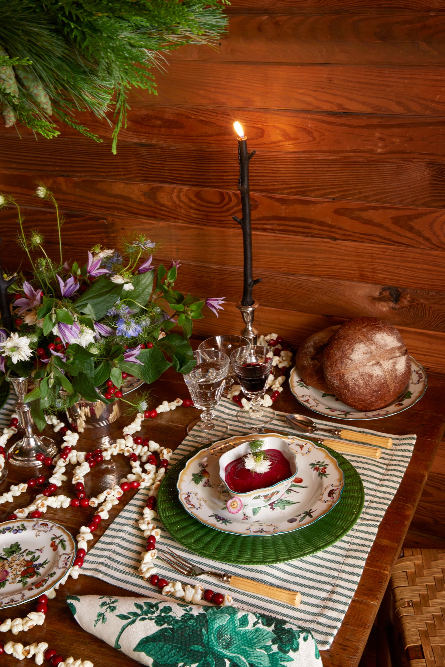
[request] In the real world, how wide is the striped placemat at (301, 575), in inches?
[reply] It measures about 16.9 in.
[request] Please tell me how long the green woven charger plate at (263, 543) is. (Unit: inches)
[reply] That's around 11.0 in.
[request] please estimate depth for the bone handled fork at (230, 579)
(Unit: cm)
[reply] 118.6 cm.
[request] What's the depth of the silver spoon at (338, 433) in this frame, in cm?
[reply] Roughly 147.5 cm from the viewpoint.
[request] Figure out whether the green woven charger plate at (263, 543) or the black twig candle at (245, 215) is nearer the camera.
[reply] That would be the green woven charger plate.
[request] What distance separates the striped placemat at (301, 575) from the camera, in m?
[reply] It's about 1.195 m away.
